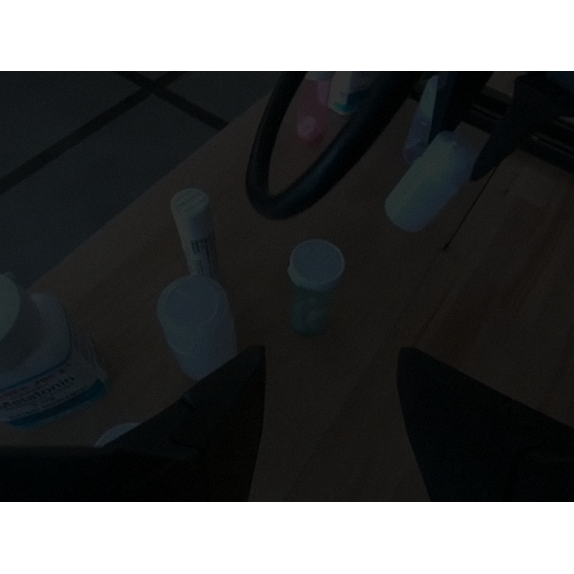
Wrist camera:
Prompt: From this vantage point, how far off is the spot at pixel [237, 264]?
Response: 10.7 inches.

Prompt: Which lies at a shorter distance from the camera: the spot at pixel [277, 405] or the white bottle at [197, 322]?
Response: The white bottle at [197, 322].

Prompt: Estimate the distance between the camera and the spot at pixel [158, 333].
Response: 9.6 inches.

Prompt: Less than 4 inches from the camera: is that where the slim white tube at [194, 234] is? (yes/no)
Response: No.

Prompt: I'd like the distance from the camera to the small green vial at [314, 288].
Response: 7.8 inches.

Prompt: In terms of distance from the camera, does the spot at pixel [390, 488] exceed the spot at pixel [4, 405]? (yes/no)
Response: Yes.

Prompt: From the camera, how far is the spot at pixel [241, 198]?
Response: 11.9 inches.

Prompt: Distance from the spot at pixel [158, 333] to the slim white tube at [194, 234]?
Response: 2.7 inches.

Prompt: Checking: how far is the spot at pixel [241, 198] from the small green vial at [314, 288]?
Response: 5.1 inches.

